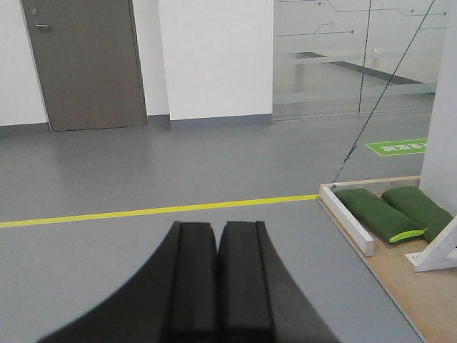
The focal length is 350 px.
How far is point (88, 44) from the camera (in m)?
3.091
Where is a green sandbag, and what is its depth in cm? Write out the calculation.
Location: (383, 219)
Endpoints: (340, 190), (411, 238)
Span in the image = sqrt((411 - 340)^2 + (238 - 190)^2) = 86 px
Real span ≈ 40.4 cm
Depth = focal length * real span / span in the image = 350 * 40.4 / 86 = 164.4 cm
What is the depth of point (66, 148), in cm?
290.8
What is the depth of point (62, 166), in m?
2.562
